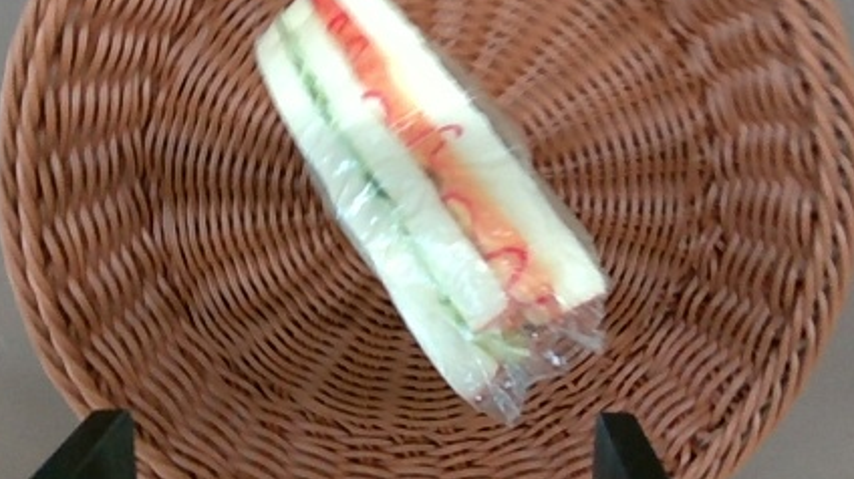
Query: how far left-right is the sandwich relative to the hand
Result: Right 0.011 m
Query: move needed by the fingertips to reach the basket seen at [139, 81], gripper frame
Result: Left 0.094 m / up 0.065 m / forward 0.138 m
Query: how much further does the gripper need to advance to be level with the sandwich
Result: Roughly 0.059 m
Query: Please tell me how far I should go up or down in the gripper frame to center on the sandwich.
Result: Up 0.040 m
